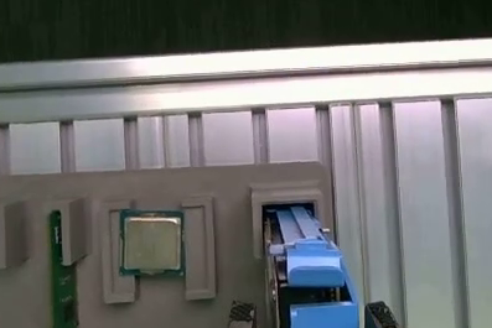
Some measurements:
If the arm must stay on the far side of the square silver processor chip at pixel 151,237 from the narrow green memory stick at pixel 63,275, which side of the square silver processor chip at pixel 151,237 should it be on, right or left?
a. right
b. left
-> a. right
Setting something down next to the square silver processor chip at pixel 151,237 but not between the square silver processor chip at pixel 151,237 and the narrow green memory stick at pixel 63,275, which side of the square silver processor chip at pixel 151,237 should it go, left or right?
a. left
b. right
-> b. right
